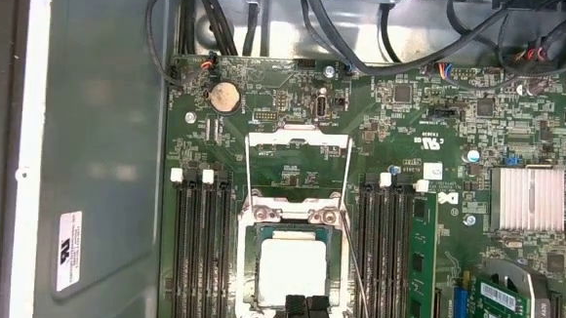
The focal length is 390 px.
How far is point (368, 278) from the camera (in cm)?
26.3
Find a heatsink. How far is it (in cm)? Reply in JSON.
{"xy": [527, 199], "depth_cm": 25.6}
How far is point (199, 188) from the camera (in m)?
0.260
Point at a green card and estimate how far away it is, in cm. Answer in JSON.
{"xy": [507, 314], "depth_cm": 20.9}
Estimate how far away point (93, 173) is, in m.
0.172
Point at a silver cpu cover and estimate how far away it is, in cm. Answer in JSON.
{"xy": [290, 214], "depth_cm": 25.8}
